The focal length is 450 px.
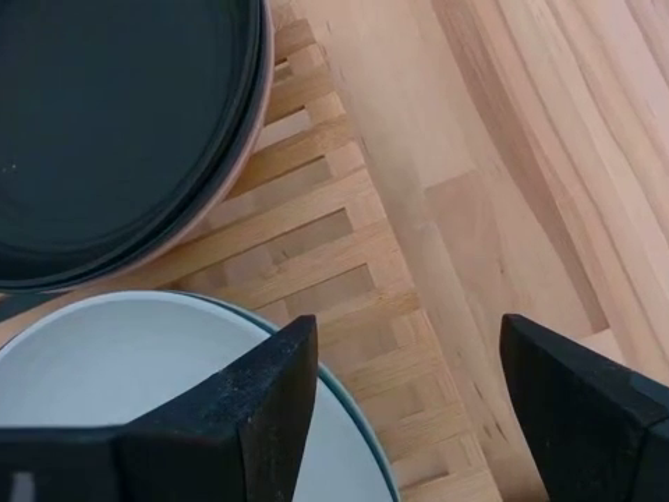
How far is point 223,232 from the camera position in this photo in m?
0.210

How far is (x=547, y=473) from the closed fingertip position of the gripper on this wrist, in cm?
4.0

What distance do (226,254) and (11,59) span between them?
14.7 centimetres

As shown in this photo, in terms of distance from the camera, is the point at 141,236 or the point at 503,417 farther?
the point at 503,417

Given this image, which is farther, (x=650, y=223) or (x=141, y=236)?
(x=650, y=223)

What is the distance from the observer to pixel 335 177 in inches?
7.95

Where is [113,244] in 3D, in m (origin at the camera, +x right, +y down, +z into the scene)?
(-0.086, -0.002, 0.185)

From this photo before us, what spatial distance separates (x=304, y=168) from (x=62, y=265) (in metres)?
0.107

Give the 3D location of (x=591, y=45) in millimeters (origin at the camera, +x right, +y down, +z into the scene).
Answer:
(212, -169, 354)

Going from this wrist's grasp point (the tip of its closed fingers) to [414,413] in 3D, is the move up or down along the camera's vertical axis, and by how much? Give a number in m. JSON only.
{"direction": "down", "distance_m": 0.047}

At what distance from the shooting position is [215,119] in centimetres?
18.6

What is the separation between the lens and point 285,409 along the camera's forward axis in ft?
0.253

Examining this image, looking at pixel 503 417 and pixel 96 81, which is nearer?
pixel 96 81

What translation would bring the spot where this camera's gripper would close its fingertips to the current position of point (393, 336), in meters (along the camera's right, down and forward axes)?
(0.005, 0.016, 0.081)

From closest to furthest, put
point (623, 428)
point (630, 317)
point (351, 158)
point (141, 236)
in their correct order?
point (623, 428) < point (141, 236) < point (351, 158) < point (630, 317)

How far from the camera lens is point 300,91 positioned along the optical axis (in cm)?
21.3

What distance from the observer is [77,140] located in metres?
0.212

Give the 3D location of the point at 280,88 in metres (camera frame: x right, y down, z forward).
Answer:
(-0.024, -0.075, 0.213)

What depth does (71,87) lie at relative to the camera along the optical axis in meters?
0.220

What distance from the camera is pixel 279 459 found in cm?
7.5

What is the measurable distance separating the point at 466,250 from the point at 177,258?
8.84 inches

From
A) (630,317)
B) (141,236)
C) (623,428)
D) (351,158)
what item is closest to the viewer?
(623,428)

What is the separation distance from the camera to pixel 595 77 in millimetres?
350

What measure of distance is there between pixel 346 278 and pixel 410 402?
5.8 centimetres

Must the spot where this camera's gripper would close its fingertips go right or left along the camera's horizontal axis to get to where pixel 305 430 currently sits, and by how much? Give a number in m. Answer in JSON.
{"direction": "left", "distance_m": 0.026}

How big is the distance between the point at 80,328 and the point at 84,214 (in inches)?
2.12

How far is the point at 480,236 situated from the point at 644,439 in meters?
0.308
